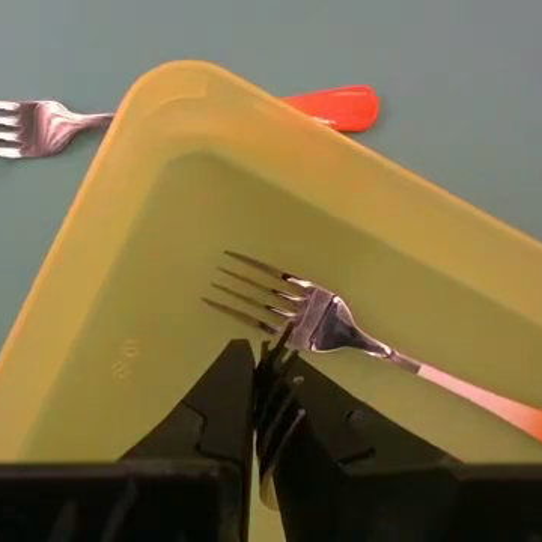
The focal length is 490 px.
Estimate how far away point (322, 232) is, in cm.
18.0
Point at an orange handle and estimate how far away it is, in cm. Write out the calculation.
Position in the image: (344, 106)
Opposite edges: (329, 89), (336, 129)
Size in the image = sqrt((336 - 329)**2 + (129 - 89)**2) = 41 px
Real size ~ 1.5 cm
Depth = focal length * real size / size in the image = 490 * 1.5 / 41 = 17.9 cm
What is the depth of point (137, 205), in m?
0.18
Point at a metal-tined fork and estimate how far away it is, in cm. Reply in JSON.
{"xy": [300, 303], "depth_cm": 18.1}
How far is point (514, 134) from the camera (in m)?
0.19
